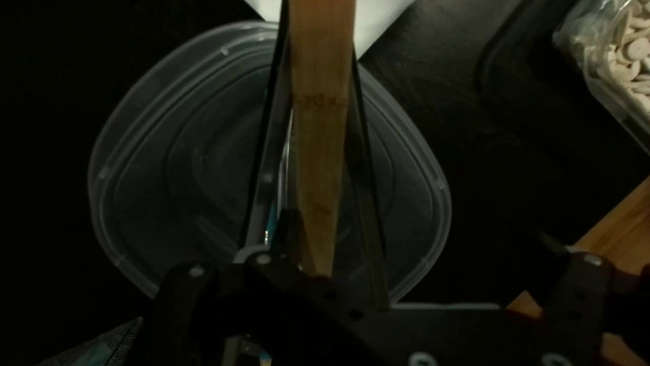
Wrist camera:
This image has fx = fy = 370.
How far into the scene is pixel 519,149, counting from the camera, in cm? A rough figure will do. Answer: Around 27 cm.
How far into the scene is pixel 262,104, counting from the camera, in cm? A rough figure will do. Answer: Around 24 cm.
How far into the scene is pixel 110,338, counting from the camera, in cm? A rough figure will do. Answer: Around 29 cm.
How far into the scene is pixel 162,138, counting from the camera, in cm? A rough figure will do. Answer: Around 19 cm.
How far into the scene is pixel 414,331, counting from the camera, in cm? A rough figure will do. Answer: Around 8 cm.
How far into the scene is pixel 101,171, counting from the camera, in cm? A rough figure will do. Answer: Around 17 cm.
